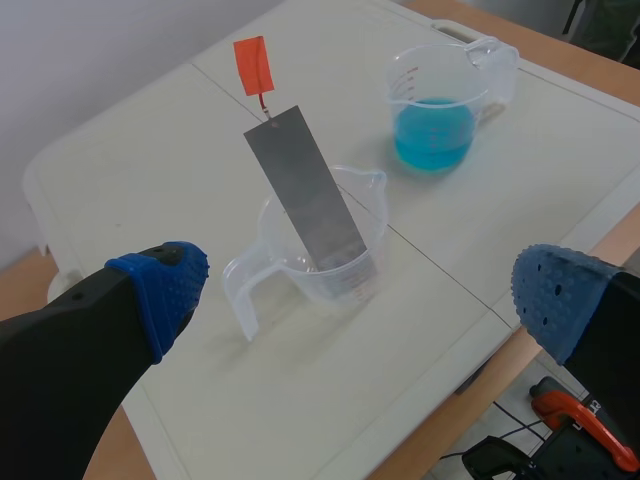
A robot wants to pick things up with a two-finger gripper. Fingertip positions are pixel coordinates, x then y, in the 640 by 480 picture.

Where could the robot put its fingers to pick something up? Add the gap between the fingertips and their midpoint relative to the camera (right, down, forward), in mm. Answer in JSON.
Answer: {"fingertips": [[232, 90], [290, 81]], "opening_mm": 42, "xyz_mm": [-44, -113, 274]}

